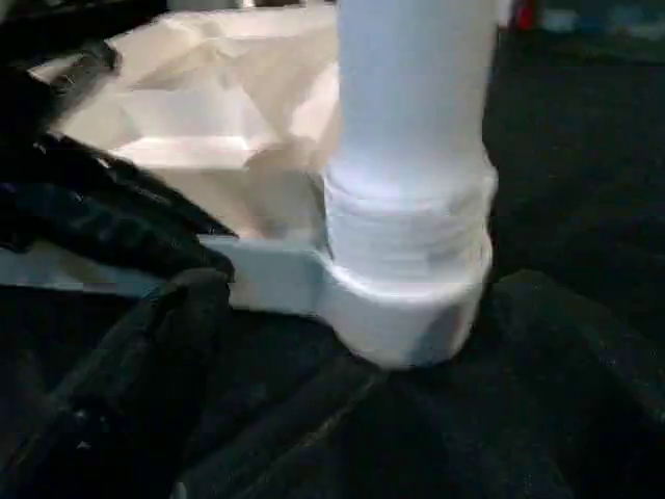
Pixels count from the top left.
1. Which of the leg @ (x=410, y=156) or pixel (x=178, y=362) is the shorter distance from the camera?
pixel (x=178, y=362)
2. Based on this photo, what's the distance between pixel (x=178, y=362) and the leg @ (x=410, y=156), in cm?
7.7
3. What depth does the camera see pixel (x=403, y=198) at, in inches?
4.5
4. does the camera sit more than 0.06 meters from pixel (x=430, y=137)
Yes
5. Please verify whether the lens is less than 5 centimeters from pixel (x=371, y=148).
No
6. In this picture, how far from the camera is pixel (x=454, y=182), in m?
0.115
